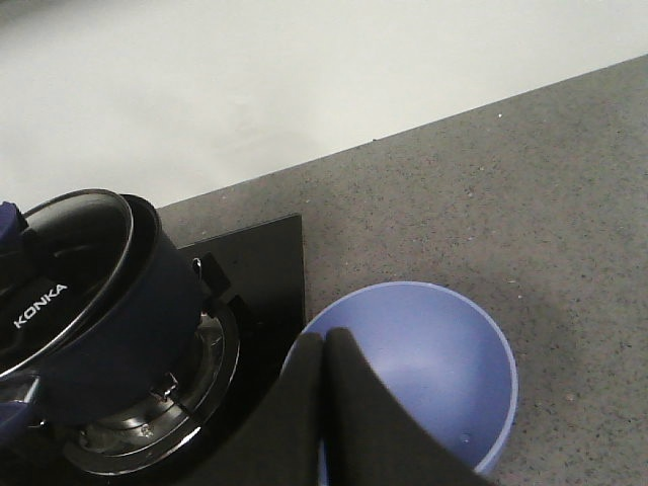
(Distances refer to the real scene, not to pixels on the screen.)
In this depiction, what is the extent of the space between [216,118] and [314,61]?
5.29 inches

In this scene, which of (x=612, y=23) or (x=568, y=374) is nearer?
(x=568, y=374)

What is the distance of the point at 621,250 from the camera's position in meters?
0.405

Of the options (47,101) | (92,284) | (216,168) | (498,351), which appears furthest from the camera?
(216,168)

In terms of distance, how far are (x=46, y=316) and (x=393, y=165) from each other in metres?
0.387

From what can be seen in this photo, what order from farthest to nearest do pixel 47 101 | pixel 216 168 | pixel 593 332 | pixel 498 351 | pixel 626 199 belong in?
pixel 216 168, pixel 47 101, pixel 626 199, pixel 593 332, pixel 498 351

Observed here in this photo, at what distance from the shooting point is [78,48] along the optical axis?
52.0 cm

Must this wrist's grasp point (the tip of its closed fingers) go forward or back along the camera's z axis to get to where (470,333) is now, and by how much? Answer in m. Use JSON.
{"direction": "forward", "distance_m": 0.222}

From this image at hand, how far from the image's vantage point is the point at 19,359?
306 mm

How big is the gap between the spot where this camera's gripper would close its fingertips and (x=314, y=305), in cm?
35.2

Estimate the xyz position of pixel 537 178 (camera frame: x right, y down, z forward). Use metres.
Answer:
(0.207, -0.053, 0.493)

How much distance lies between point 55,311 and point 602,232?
16.70 inches

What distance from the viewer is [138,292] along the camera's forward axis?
335mm

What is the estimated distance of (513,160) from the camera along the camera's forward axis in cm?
52.1

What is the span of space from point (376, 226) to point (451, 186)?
90 millimetres

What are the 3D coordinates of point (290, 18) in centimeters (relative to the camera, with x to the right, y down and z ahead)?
(-4.0, -22.5, 52.4)

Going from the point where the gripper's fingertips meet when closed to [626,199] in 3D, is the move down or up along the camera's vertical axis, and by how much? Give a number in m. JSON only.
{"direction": "up", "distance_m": 0.061}

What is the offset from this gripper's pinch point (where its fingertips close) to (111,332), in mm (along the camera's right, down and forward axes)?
(-141, 33, 207)

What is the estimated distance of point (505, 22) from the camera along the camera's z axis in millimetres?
554

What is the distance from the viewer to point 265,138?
614 millimetres

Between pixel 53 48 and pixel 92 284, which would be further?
pixel 53 48

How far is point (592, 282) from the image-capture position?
1.286 ft

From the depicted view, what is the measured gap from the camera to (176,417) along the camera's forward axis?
0.408m

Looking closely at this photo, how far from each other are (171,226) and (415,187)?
311 mm

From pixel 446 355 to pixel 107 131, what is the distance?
456 millimetres

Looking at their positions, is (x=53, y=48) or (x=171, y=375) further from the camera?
(x=53, y=48)

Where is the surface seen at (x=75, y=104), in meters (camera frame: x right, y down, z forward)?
(-0.282, -0.143, 0.558)
